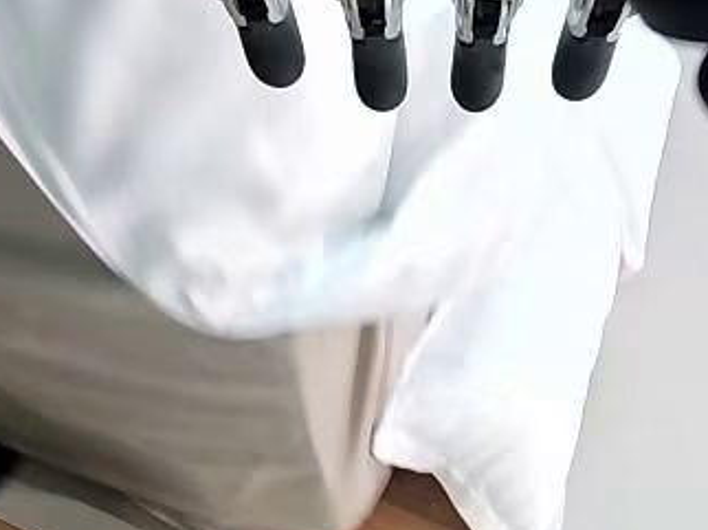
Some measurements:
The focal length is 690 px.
Operator: For this image, is the camera closer to pixel (x=610, y=221) or not, when compared with pixel (x=82, y=205)?
Robot: no
Operator: For this image, is the camera closer to pixel (x=577, y=14) or not, when compared with pixel (x=577, y=286)?
Robot: yes
Operator: For this image, is the camera closer to pixel (x=456, y=126) or not, when compared with pixel (x=187, y=388)?
Robot: yes
Operator: Along the viewing direction, how far away is pixel (x=95, y=124)? (in centimeters)
Robot: 32.1
